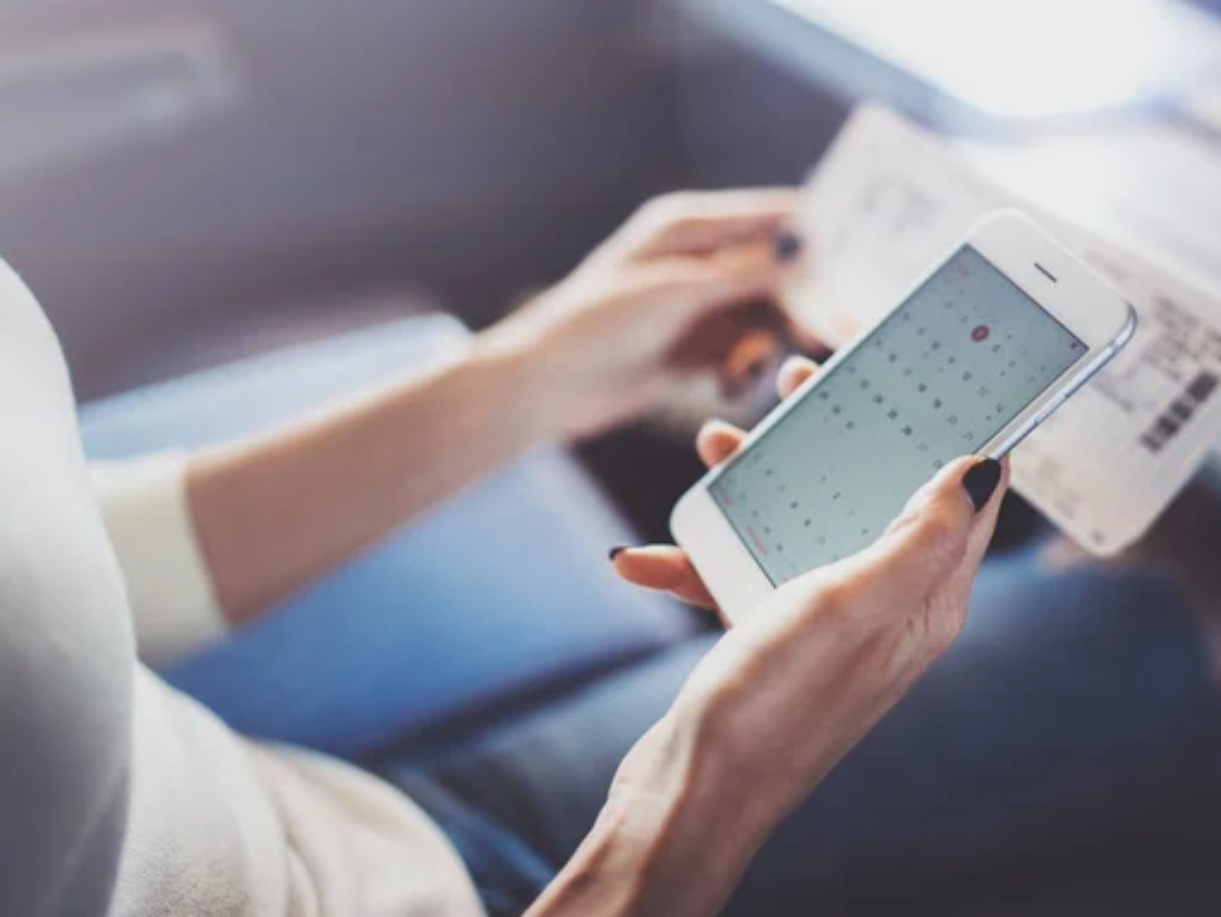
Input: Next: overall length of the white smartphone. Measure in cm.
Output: 13.2 centimetres
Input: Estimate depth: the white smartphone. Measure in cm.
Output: 43.3 centimetres
